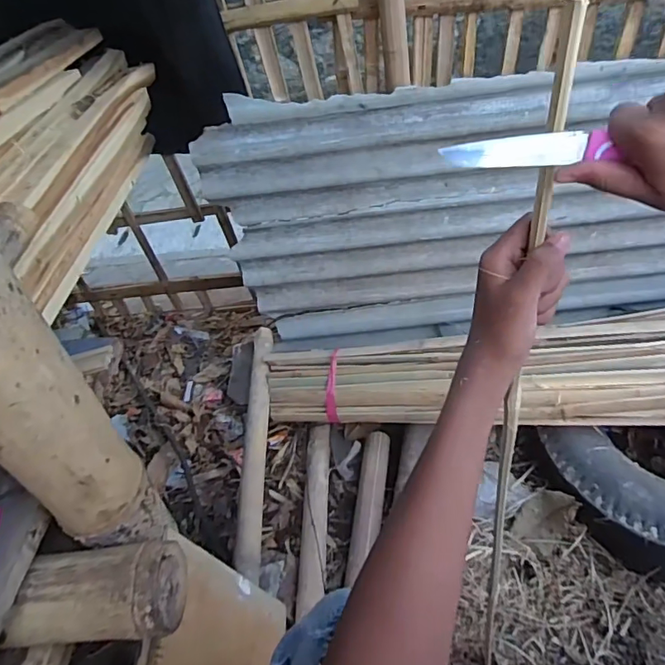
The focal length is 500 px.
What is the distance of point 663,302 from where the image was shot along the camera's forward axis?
1105mm

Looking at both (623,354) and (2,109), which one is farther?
(623,354)

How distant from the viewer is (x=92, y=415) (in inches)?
18.15

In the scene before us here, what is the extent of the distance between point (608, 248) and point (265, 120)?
30.28 inches

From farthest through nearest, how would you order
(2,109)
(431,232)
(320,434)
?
(320,434) > (431,232) > (2,109)

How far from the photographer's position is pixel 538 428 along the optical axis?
98.3 cm

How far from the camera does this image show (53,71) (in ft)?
2.493

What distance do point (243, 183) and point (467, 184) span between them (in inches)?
18.10

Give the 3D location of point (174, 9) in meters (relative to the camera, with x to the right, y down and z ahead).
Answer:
(-0.277, -0.569, 0.796)

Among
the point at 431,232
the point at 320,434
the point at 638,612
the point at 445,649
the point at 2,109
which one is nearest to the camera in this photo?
the point at 445,649

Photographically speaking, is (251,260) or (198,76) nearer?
(198,76)

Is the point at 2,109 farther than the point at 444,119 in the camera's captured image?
No

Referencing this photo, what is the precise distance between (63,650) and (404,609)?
1.291ft

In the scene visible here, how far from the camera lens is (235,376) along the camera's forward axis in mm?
1260

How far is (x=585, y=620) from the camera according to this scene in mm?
879

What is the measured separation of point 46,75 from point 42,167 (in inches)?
9.63

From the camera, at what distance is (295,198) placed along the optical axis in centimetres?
101.7

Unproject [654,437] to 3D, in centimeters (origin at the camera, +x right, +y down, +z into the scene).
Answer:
(63.3, 19.3, 100.6)

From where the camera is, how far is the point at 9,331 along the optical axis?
1.181ft

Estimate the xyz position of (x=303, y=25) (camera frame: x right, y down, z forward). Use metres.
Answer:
(-0.060, -0.632, 0.928)

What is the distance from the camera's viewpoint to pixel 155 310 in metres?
1.499

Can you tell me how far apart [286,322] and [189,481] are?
39.3 cm

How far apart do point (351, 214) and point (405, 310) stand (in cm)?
27.1
